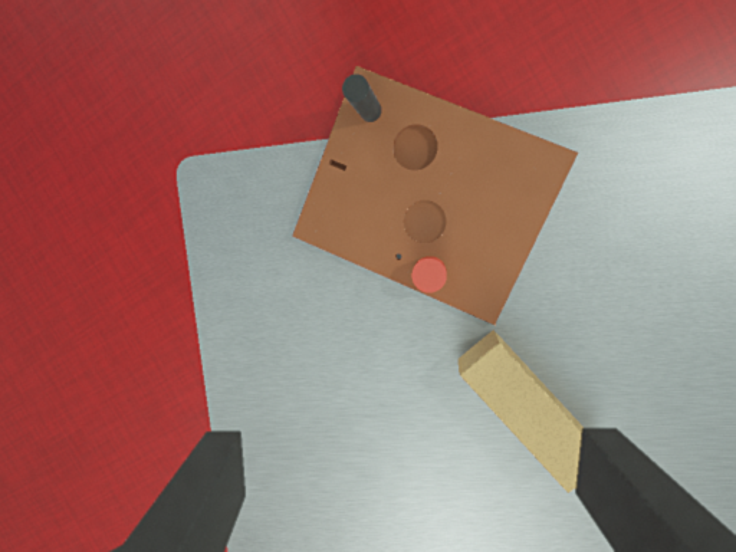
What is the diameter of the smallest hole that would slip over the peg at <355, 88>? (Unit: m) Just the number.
0.02

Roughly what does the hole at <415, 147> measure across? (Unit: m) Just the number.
0.04

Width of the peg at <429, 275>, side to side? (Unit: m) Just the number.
0.03

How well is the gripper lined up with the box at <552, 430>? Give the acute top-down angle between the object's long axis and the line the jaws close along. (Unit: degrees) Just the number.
47

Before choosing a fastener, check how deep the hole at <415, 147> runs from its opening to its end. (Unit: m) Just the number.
0.01

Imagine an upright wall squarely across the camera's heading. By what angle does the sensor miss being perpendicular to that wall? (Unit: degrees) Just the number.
12

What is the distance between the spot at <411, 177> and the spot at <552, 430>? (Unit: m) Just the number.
0.22

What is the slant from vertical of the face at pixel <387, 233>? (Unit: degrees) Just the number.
90

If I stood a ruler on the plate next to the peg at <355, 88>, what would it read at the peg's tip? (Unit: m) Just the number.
0.06

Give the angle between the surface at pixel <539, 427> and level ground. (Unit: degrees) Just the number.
0

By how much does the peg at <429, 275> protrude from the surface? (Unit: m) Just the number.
0.02

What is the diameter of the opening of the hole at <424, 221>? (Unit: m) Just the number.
0.03

